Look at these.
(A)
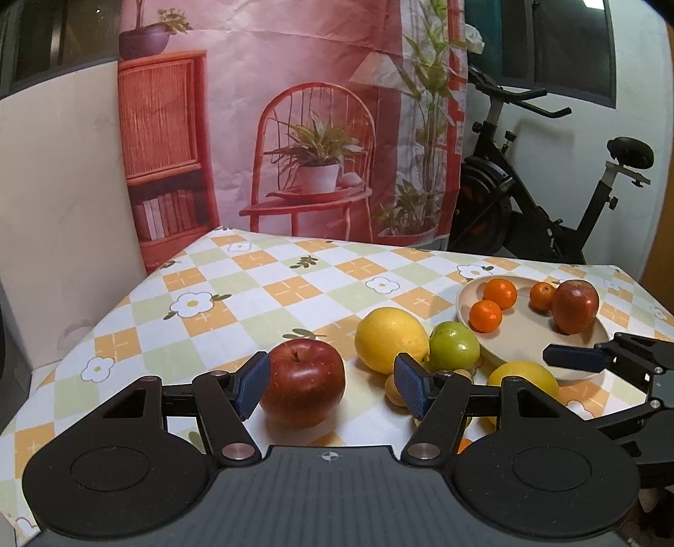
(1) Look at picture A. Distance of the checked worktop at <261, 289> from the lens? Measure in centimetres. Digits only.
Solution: 39
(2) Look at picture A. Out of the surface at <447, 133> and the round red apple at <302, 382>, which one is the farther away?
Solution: surface at <447, 133>
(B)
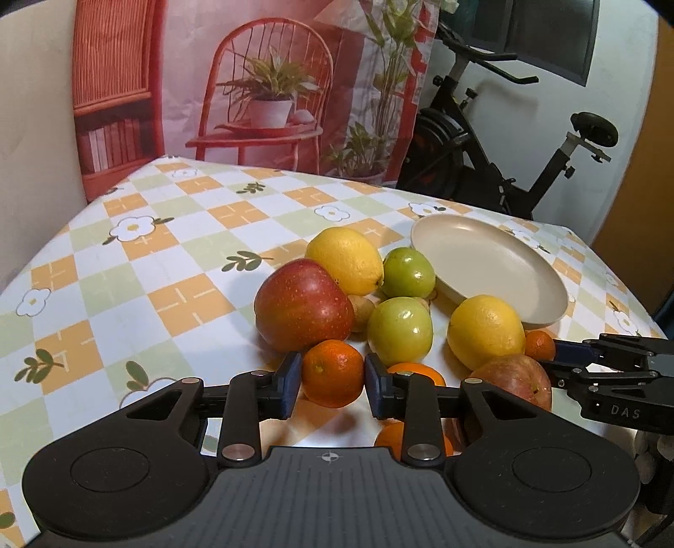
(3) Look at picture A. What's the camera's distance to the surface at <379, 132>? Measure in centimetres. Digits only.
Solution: 94
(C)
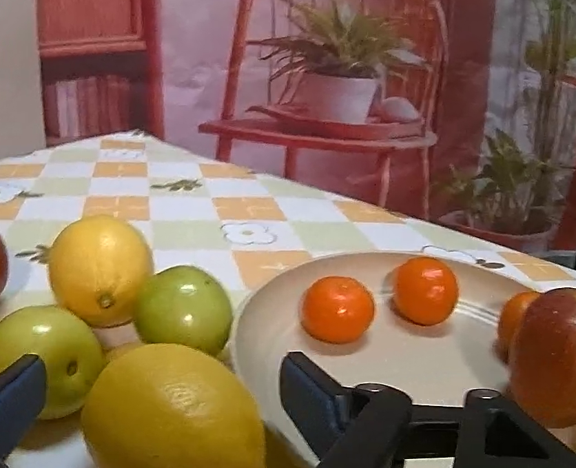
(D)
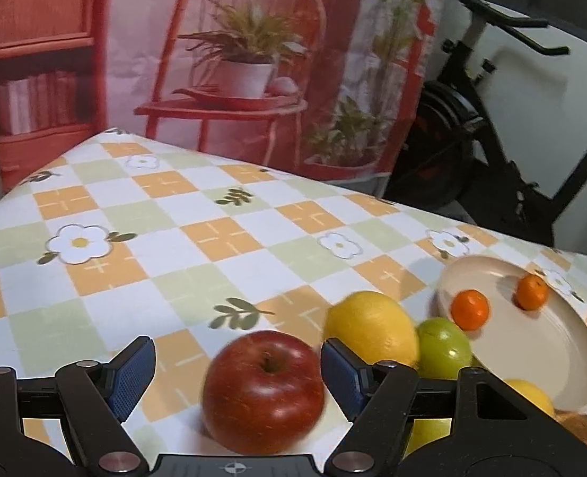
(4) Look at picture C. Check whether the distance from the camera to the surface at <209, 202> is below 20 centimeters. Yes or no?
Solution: No.
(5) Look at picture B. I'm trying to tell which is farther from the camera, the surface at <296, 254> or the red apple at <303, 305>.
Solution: surface at <296, 254>
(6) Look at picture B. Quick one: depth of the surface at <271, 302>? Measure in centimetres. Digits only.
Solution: 18
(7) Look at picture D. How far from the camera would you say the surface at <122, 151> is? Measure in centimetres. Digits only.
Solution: 46
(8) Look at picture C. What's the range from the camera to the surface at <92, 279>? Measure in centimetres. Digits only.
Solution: 23
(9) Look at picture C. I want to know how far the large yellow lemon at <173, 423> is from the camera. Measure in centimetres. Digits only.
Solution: 12
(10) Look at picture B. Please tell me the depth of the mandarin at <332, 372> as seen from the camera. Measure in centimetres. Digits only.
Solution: 14
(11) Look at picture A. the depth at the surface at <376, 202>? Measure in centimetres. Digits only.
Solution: 107
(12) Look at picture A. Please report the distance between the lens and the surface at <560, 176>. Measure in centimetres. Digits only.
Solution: 114
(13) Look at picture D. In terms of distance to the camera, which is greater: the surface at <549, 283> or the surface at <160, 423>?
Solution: surface at <549, 283>
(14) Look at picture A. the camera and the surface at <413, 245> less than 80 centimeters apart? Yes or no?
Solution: No.
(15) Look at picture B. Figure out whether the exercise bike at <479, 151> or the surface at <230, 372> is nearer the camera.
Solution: surface at <230, 372>
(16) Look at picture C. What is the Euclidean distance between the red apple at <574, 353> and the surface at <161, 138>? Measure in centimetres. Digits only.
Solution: 79
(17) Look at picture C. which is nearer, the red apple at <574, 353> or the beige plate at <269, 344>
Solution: red apple
